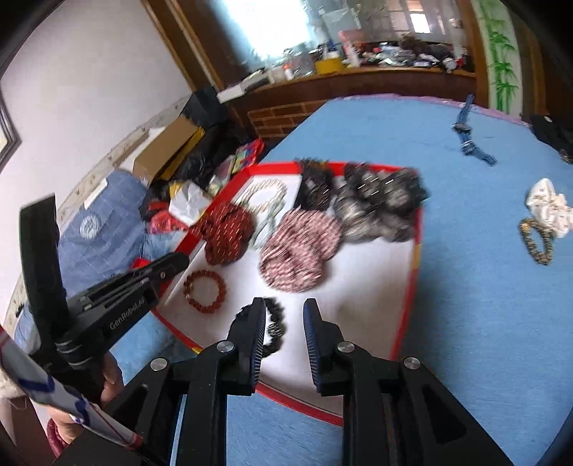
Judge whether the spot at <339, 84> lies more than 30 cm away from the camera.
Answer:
Yes.
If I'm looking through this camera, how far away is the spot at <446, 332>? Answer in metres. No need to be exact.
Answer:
0.13 m.
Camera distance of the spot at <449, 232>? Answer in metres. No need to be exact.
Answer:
0.18 m.
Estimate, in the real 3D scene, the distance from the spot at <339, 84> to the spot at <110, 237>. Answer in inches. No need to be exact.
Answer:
49 in.
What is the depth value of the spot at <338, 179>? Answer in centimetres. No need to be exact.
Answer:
27 cm.
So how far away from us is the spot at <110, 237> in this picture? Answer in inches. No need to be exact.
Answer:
35 in.
